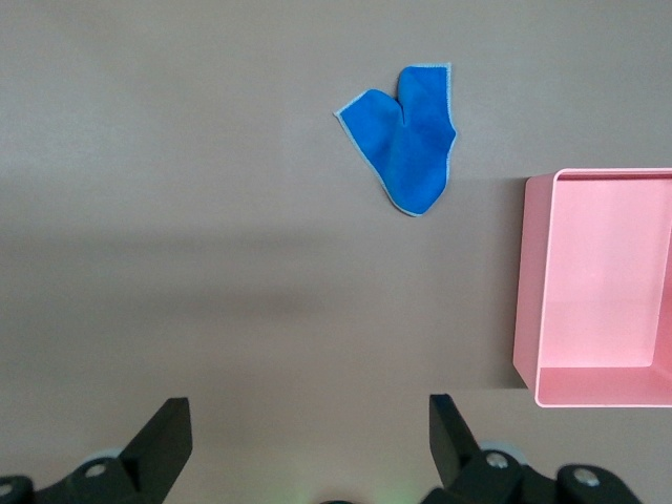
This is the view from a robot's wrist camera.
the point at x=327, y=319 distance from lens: 64.5cm
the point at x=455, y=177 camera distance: 60.0cm
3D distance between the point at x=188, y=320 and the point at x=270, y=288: 14.5cm
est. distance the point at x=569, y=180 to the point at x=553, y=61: 16.9cm
